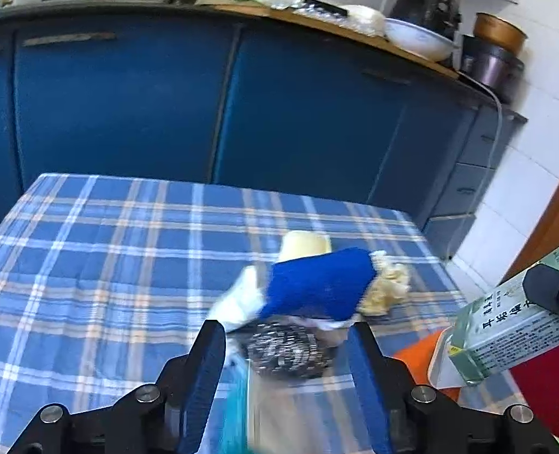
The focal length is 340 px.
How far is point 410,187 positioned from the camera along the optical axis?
1001 mm

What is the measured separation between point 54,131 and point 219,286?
41.3 cm

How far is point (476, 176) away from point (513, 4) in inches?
33.91

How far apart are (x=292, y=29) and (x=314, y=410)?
1.930ft

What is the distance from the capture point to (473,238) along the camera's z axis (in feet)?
4.576

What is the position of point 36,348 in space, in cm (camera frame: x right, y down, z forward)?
(-19.2, 9.2, 20.1)

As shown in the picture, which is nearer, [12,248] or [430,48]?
[12,248]

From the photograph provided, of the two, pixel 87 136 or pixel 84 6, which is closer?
pixel 84 6

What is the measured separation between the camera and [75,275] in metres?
0.272

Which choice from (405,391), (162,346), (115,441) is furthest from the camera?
(162,346)

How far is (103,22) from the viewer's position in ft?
1.293

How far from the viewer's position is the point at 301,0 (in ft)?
2.316

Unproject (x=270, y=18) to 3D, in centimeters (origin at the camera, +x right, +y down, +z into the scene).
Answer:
(-1.7, -34.9, 48.5)

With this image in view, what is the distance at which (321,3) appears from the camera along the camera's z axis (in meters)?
0.702

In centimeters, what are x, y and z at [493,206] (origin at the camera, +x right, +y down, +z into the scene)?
(95.4, -10.1, 128.7)

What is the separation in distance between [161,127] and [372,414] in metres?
0.575

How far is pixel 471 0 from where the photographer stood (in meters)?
1.155

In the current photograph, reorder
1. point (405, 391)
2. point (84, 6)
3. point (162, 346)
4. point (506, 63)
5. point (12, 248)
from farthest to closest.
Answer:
point (506, 63), point (84, 6), point (12, 248), point (162, 346), point (405, 391)

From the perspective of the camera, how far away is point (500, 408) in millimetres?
233

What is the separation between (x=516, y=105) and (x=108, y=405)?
1.593m

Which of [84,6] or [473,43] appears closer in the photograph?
[84,6]

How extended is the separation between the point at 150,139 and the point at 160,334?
413 mm

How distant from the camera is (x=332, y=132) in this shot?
2.399 feet
